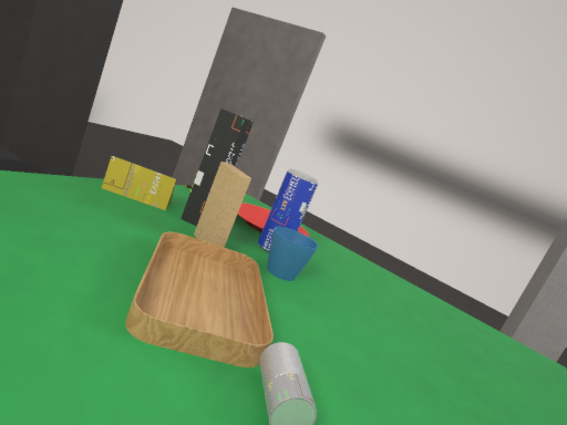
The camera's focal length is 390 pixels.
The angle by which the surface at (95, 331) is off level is 0°.
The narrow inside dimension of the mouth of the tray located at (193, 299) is 4.7 inches.
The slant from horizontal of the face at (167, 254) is 0°.
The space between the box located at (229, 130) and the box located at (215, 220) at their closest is 1.1 inches.
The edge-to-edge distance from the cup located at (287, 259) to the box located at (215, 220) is 2.2 inches.
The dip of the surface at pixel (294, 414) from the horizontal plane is 90°.
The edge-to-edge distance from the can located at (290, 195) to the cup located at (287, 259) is 1.0 inches.
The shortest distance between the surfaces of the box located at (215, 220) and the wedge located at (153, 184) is 3.3 inches.
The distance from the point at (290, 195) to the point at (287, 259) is 4.5 inches.
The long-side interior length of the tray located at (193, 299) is 7.6 inches.
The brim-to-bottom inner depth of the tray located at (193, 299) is 0.8 inches.
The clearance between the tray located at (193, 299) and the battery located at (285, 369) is 0.2 inches.
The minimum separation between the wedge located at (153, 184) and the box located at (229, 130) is 1.2 inches.
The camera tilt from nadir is 78°.
